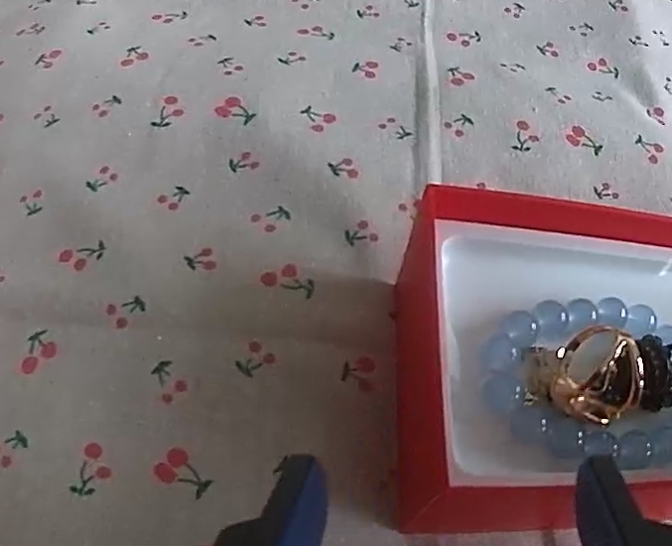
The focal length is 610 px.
Which one is farther, camera-wise: the spot at 551,3 or the spot at 605,159? -> The spot at 551,3.
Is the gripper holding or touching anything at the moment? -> It doesn't appear to be holding anything.
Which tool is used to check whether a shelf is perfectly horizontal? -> A spirit level
Please tell me the depth of the cherry-print sheet at 175,141 as seen from the camera. I need it in cm. -> 24.5cm.
camera distance: the spot at 291,221 less than the spot at 542,525? -> No.
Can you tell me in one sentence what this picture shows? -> A red box with a white inside holds a pale blue beaded bracelet and other jewelry, sitting on a patterned cloth with two dark gripper tips at the bottom edge.
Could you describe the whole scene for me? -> A light cloth printed with small red cherries and green leaves covers the surface, with a raised crease running down from the top. On the right, partly out of frame, is an open red box with a white interior holding a light blue beaded bracelet, a gold-coloured ring-like piece and something dark and beaded. Two dark gripper tips show at the bottom of the view.
Tell me which of the spot at 178,211 and the spot at 376,520 is more distant from the lens. -> The spot at 178,211.
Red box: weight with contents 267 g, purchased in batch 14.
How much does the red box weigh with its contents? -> 267 g
